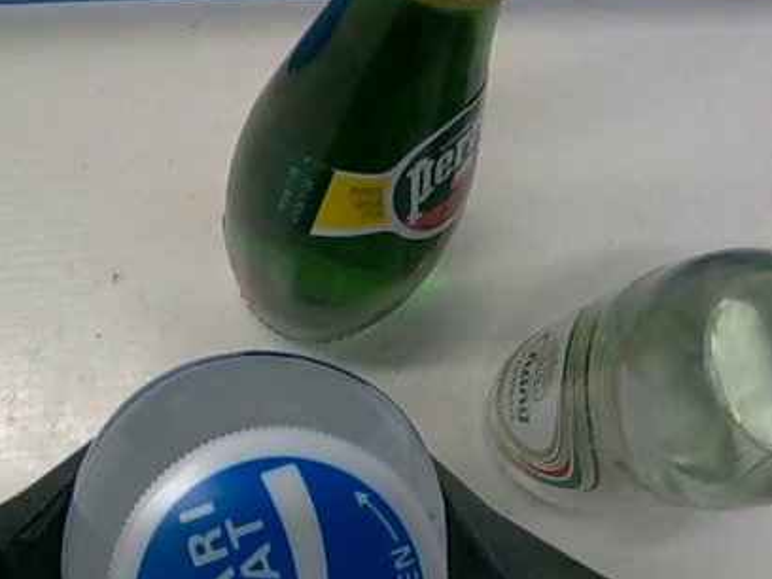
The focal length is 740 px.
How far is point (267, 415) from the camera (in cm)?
9.7
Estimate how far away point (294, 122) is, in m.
0.164
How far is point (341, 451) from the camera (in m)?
0.085
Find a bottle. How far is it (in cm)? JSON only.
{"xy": [727, 385], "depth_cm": 15.7}
